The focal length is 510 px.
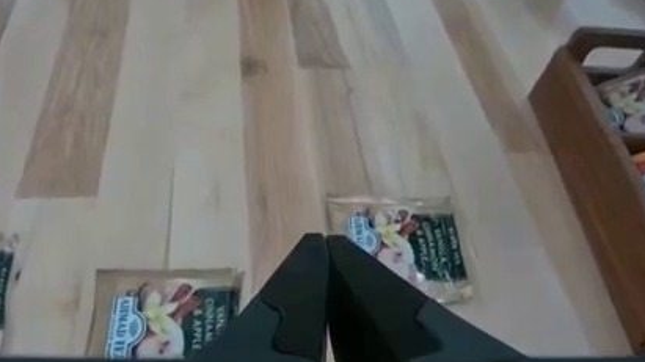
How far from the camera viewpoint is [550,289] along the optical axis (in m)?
0.297

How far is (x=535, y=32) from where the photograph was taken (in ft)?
1.496

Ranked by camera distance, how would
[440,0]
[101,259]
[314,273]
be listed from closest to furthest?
[314,273] → [101,259] → [440,0]

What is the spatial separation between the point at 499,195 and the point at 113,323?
240mm

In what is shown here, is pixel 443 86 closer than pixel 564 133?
No

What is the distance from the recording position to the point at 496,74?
41.0 centimetres

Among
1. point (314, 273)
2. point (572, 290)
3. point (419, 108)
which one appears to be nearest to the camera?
point (314, 273)

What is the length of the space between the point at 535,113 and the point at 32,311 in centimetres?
35.2

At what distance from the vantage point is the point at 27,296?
244 mm

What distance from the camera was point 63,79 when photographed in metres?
0.338

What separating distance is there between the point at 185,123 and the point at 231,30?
106mm

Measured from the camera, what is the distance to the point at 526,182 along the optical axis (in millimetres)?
344

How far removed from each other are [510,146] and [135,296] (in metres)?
0.262

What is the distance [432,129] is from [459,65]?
0.263ft

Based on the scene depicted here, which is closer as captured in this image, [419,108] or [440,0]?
[419,108]

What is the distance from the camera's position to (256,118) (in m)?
0.343

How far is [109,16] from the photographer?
0.386m

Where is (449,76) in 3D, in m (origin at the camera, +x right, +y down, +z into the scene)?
(0.097, -0.081, 0.400)

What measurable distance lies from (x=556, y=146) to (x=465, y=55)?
108 mm

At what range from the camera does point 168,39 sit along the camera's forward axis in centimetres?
37.9

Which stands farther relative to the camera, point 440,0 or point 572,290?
point 440,0

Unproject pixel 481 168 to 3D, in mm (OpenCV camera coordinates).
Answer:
(103, -9, 346)

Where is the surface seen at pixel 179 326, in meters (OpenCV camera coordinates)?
(-0.069, 0.071, 0.244)
